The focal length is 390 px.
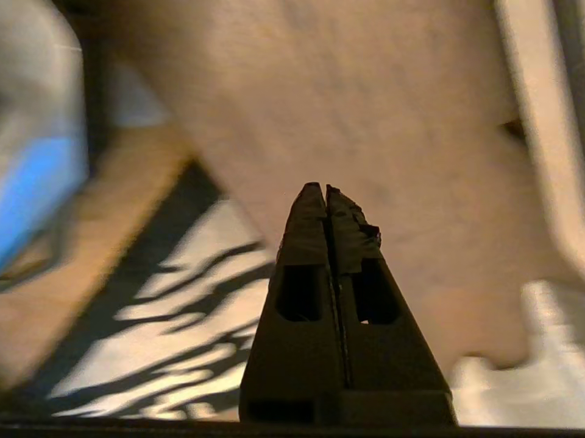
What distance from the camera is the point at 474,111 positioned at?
59.9 cm

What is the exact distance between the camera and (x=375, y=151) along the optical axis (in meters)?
0.633

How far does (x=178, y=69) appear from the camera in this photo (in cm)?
57.1

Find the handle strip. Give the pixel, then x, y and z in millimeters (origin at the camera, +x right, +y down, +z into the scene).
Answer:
(584,122), at (245, -81, 328)

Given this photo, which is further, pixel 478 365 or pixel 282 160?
pixel 478 365

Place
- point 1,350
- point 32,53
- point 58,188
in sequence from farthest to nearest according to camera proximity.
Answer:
1. point 1,350
2. point 58,188
3. point 32,53

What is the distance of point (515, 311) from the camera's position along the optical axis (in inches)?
31.79

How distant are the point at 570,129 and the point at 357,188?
0.349 metres

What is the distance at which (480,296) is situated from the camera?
0.787 meters

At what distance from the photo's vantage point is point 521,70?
0.428 meters

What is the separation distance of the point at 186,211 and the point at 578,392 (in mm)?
717

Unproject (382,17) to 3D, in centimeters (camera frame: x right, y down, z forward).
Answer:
(12.4, -27.6, 53.5)

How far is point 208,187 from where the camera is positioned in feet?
2.179

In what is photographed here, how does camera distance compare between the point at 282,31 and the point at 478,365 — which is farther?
the point at 478,365

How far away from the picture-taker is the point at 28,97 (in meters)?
0.359

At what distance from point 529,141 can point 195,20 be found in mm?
540

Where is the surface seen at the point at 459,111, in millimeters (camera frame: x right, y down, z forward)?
(256, -165, 599)

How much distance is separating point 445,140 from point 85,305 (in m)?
0.750
